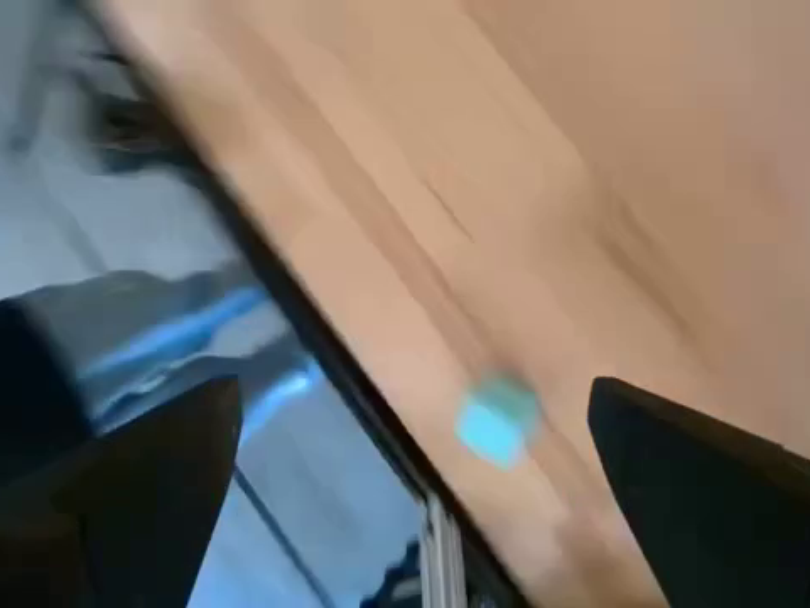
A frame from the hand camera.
Question: Say whether the mint-green block is less than 10 cm from the pincer tips. Yes or no?
Answer: No

